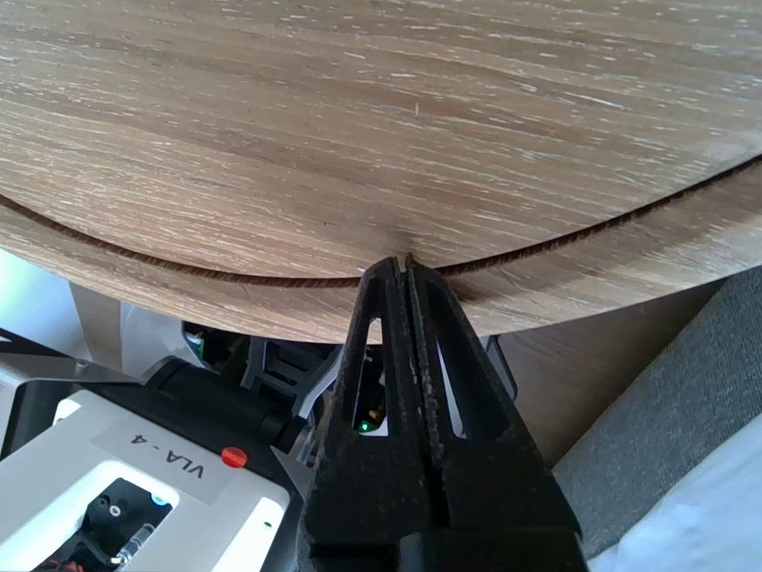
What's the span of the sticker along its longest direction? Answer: It's 0.10 m long.
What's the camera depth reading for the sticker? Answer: Estimated at 0.38 m.
